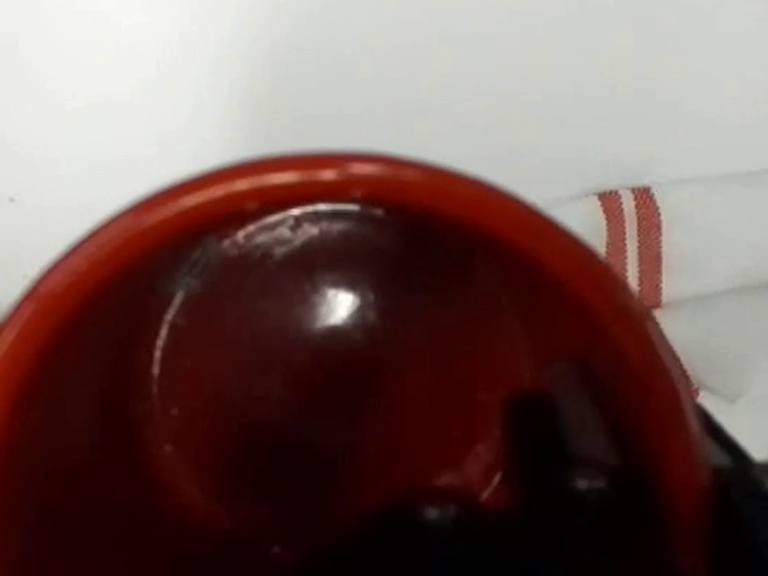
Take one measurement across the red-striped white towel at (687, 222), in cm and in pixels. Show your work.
True span ≈ 4.8 cm
Edge pixels: (682, 180), (698, 296)
Apparent span = √((698 − 682)² + (296 − 180)²) = 117 px
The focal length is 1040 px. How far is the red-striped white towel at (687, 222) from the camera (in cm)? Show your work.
Depth = focal length × true span / apparent span = 1040 × 4.8 / 117 = 42.7 cm
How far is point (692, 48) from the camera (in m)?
0.409
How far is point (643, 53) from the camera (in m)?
0.408
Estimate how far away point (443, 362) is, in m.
0.186
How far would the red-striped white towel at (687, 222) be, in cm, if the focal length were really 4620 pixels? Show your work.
Depth = focal length × true span / apparent span = 4620 × 4.8 / 117 = 189.5 cm
